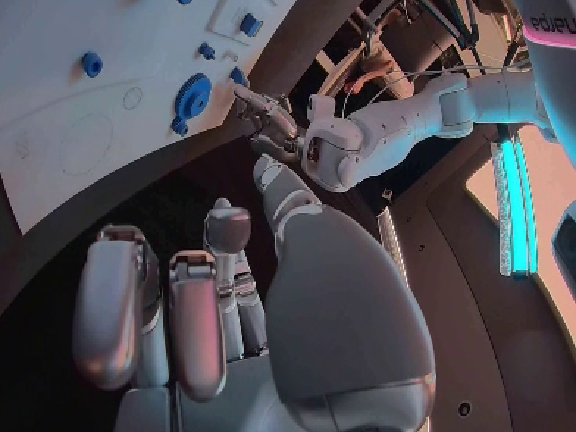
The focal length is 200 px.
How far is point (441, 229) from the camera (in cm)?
158.5
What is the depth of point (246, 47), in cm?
26.1
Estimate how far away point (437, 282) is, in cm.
136.4
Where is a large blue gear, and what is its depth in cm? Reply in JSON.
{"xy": [193, 99], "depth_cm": 23.3}
